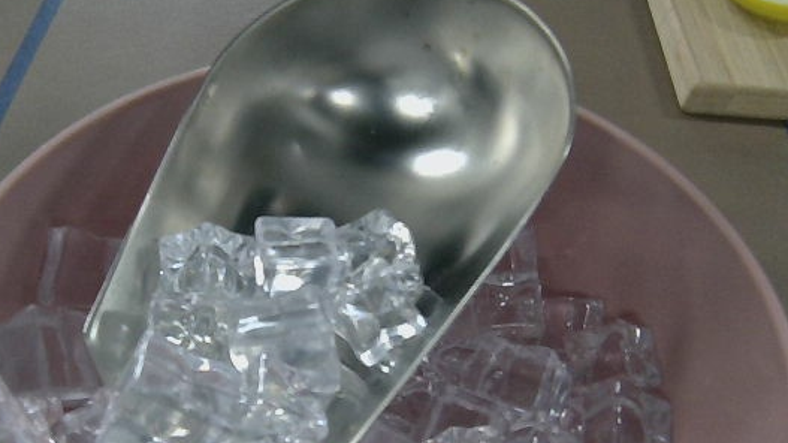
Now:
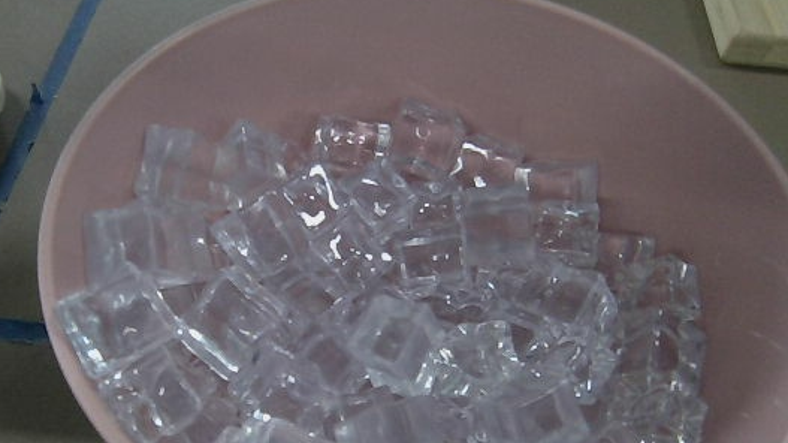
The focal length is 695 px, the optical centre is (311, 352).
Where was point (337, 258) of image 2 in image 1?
moved
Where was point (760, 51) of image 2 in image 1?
[721, 101]
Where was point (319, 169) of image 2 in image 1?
moved
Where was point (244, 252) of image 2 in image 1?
moved
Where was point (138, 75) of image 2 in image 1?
[30, 171]
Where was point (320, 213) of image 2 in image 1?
moved
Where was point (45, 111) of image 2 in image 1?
out of view
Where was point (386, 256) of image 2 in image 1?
moved
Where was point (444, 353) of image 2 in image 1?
moved
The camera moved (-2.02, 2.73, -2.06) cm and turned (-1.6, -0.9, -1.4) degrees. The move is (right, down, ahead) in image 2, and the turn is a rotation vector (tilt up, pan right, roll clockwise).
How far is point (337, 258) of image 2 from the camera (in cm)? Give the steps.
In image 1: it moved, so can't triangulate
Depth by eye ≈ 23.0 cm
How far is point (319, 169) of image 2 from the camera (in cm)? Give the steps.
In image 1: it moved, so can't triangulate
Depth by eye ≈ 24.2 cm
